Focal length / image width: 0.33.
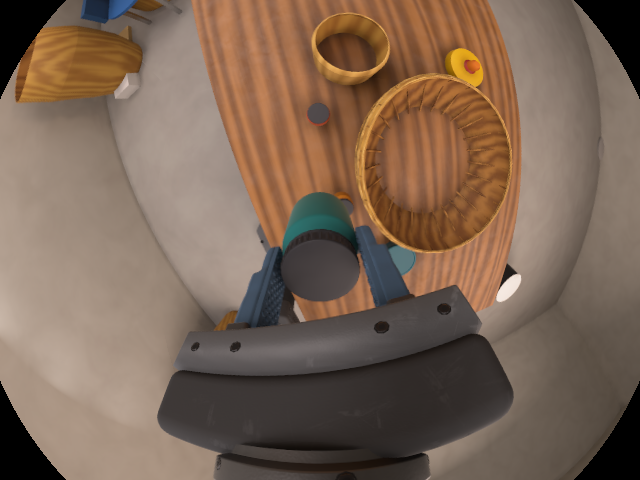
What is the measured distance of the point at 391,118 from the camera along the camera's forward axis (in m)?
0.457

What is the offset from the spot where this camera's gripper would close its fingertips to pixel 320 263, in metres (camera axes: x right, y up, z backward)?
(0.000, -0.008, 0.031)

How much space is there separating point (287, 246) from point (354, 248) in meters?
0.042

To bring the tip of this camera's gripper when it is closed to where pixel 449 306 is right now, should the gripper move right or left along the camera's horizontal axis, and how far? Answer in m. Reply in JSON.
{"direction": "right", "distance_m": 0.040}

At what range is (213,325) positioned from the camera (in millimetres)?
1963

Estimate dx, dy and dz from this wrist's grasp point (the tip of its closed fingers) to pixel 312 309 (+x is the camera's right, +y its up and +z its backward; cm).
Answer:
(-2.9, -26.1, -62.6)

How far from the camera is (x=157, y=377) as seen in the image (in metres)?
1.028

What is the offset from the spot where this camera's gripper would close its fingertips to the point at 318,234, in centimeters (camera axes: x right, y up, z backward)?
(-0.1, 0.9, 3.2)

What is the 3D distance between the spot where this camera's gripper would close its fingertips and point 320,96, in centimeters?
45.6

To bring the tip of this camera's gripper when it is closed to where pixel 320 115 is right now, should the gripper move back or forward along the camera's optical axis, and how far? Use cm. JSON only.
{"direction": "forward", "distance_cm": 25.5}

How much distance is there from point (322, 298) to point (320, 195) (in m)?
0.086

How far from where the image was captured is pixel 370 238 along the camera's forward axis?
0.127 meters

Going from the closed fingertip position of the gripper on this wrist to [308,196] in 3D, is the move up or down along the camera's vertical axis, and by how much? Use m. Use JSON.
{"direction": "up", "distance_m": 0.043}

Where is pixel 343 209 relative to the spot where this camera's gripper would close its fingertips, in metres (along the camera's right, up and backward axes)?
(0.019, 0.030, -0.013)

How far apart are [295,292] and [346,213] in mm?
74

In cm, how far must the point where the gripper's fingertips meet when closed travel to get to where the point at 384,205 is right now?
44.1

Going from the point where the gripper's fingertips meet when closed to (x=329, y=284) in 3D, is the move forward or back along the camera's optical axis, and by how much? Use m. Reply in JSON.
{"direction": "back", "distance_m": 0.023}

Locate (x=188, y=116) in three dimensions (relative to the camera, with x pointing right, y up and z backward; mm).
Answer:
(-868, 815, -1033)

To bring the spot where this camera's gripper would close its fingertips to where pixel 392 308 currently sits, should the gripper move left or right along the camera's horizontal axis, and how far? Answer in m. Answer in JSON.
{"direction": "right", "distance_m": 0.023}

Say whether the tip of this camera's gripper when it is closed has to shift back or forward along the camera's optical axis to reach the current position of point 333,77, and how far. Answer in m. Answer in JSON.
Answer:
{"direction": "forward", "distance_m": 0.220}
